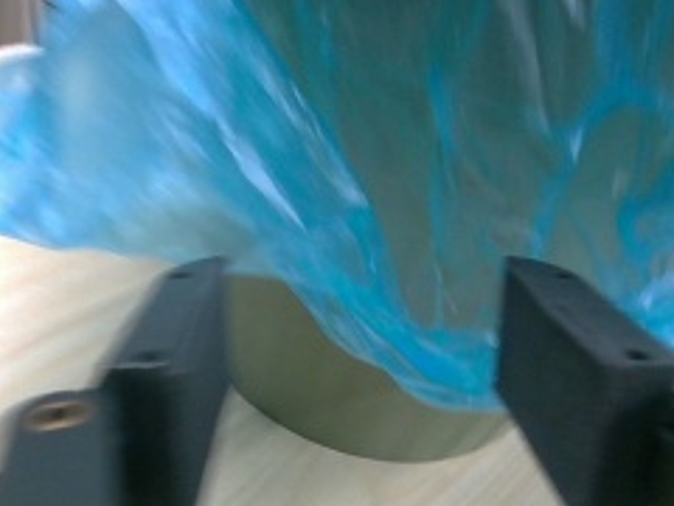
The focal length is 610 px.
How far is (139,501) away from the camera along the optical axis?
2.91 inches

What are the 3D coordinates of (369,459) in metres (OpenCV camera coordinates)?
(0.012, 0.076, 0.222)

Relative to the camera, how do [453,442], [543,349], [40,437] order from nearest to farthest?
[40,437] < [543,349] < [453,442]

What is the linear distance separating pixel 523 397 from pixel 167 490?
5.4 cm

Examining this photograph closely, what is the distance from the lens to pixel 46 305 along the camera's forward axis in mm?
239

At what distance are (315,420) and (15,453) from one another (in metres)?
0.16

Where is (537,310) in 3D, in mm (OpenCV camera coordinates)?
(29, 8, 89)

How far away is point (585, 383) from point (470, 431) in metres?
0.15

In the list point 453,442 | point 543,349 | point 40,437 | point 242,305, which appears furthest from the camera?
point 453,442

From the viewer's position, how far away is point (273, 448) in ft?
0.71

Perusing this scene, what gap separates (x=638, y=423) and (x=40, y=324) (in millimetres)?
219

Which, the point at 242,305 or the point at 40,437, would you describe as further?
the point at 242,305

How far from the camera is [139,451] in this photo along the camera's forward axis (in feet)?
0.23

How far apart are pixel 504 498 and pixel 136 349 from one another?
191 millimetres

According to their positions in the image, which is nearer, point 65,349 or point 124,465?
point 124,465

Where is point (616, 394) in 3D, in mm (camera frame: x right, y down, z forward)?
(32, 17, 71)

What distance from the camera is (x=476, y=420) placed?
8.30 inches

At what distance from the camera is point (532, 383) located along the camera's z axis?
0.09 meters

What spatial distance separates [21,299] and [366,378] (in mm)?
144

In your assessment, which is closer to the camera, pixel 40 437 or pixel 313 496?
pixel 40 437

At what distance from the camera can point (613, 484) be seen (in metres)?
0.08

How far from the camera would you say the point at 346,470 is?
216 millimetres

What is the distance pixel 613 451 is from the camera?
0.07 metres
